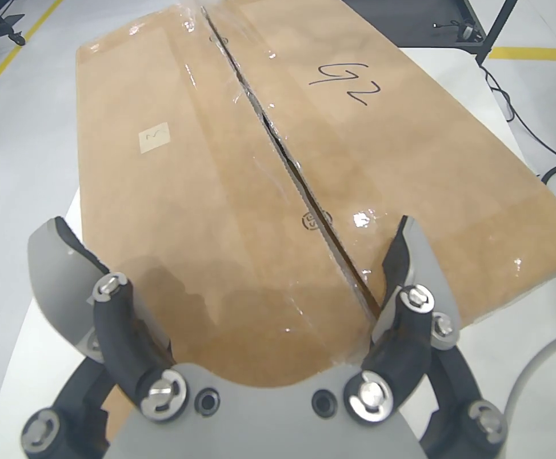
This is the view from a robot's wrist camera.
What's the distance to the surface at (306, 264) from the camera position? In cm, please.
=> I'd estimate 12.1 cm.
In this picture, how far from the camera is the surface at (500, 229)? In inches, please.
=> Around 4.9 in.
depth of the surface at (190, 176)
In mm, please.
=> Around 146 mm.
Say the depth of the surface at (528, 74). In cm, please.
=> Estimated at 117.3 cm.
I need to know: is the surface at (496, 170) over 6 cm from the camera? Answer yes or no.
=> Yes
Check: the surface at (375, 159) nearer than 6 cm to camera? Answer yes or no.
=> No
